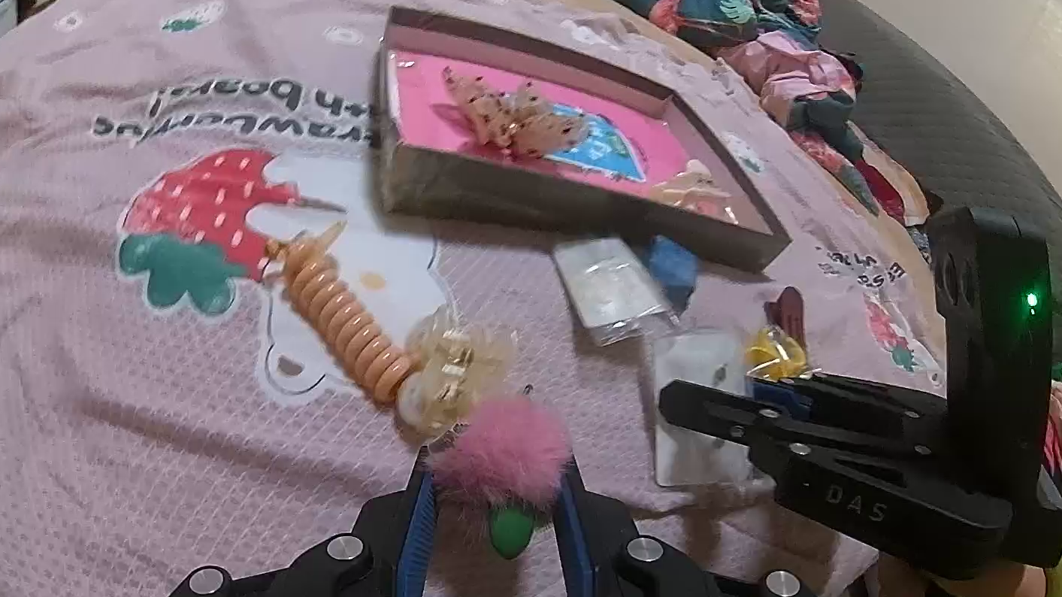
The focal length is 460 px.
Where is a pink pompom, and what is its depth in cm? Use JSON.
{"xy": [512, 450], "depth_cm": 10.0}
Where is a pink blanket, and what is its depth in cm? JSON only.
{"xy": [115, 412], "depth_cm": 11.4}
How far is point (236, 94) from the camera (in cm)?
21.7
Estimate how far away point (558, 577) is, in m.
0.143
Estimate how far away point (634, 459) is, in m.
0.179
